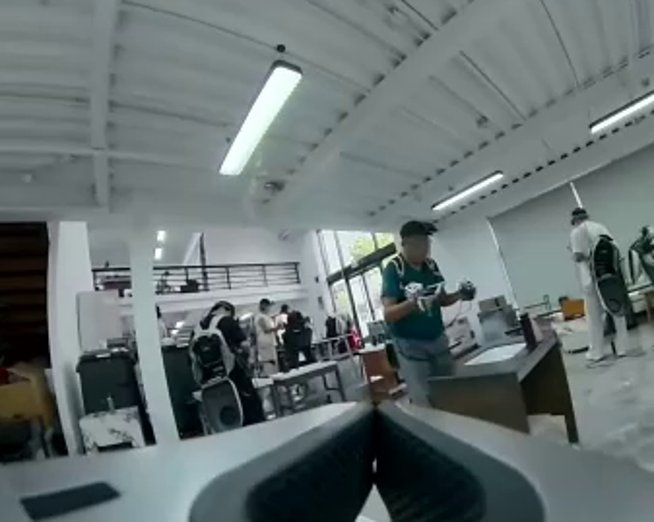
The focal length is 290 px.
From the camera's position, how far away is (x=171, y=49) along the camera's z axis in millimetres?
1552

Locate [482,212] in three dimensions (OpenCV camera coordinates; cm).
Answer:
(273.2, -87.6, 467.5)

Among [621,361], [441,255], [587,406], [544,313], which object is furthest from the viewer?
[441,255]

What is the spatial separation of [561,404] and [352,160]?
3.031 metres

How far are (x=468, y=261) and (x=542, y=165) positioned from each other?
2131 millimetres

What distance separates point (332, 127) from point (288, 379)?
2588 mm

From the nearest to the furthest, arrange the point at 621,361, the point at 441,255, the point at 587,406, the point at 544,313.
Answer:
the point at 587,406 < the point at 621,361 < the point at 544,313 < the point at 441,255

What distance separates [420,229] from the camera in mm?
1806

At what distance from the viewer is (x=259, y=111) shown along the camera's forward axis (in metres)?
1.858

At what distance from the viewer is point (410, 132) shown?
2879 mm

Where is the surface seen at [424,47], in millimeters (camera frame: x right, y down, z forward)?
(648, -1552, 1751)

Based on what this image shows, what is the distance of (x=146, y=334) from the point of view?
8.680ft

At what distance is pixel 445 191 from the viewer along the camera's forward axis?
159.92 inches

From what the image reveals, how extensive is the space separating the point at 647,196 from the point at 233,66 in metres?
5.485

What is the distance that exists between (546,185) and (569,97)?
1846mm

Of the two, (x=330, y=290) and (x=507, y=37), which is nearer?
(x=507, y=37)

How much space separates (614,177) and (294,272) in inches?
237.46

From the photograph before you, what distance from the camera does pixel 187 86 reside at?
6.126ft

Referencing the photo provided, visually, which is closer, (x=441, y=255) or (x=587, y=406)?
(x=587, y=406)

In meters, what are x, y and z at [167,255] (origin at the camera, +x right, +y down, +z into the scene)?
(-3.066, -0.109, 5.436)

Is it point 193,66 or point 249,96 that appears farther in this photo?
point 249,96

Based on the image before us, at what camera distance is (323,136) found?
274.5 centimetres

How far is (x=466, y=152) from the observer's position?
11.180 ft
